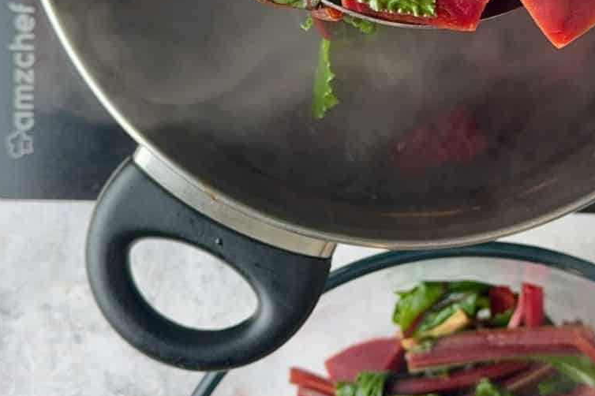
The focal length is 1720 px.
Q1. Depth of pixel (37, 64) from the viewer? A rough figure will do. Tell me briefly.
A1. Close to 61 centimeters.

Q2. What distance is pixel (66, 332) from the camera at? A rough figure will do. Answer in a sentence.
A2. I'd say 62 centimeters.

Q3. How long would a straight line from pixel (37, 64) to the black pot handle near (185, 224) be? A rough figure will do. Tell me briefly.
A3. Around 11 centimeters.

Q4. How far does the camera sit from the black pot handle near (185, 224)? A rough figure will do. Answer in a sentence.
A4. The depth is 53 centimeters.

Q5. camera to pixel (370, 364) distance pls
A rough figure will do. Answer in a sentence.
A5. It's roughly 60 centimeters from the lens.

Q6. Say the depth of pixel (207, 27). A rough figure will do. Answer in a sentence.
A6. Its depth is about 58 centimeters.

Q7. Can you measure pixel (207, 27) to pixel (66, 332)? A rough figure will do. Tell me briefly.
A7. Straight line: 13 centimeters.

